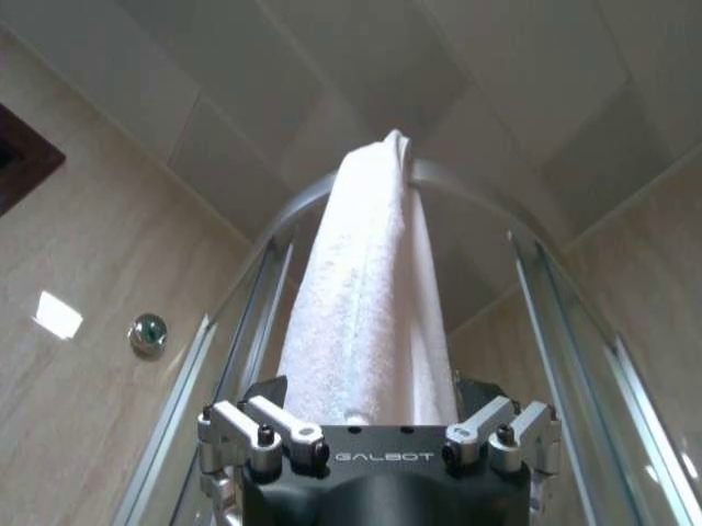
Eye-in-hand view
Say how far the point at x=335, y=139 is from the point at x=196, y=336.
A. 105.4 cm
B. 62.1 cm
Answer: B
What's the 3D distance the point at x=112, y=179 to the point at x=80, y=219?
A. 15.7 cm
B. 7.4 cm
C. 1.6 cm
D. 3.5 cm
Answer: A
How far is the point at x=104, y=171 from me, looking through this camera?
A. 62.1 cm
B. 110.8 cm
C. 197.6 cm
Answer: B
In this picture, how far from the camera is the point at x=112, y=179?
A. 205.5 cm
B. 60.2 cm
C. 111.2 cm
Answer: C
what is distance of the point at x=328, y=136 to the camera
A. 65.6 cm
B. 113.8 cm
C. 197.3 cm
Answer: B
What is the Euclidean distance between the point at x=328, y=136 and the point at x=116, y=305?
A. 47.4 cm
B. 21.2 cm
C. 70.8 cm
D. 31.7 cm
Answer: C
